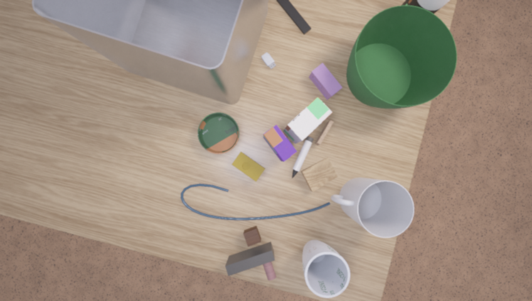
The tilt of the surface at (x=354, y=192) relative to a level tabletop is 88 degrees.
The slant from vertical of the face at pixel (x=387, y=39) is 14 degrees.
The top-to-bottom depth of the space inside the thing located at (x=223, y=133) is 2 cm.
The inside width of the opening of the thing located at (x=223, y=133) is 9 cm.
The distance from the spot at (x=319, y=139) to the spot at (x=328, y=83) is 12 cm.
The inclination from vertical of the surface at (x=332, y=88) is 90 degrees.
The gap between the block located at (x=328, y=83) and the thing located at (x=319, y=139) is 5 cm.
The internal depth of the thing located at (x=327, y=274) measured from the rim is 12 cm.
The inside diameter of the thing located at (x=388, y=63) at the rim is 18 cm.
